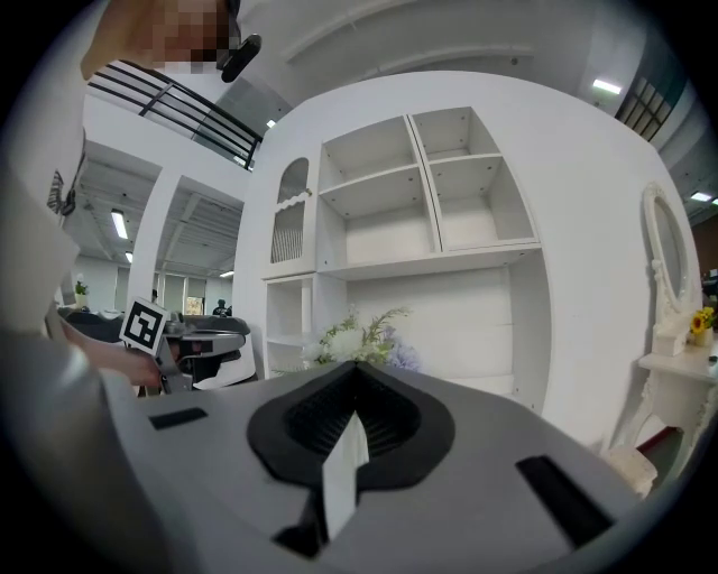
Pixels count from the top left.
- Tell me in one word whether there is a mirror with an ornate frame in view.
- Yes
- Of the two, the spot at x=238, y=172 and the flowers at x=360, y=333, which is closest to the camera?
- the flowers at x=360, y=333
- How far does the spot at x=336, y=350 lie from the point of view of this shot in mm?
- roughly 227 millimetres
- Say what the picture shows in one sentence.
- A wide-angle view past a grey and black gripper shows a white shelving unit with pale flowers in front of it, a white vanity on the right, and a black-and-white square marker on another device on the left.
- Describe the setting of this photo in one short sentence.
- It is a large indoor space with white walls, furniture and an upper level with a railing.
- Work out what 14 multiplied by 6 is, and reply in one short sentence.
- 14 multiplied by 6 is 84.
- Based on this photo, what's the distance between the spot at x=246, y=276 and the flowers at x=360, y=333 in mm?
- roughly 1562 millimetres
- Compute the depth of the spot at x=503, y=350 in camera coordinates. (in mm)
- roughly 518 millimetres
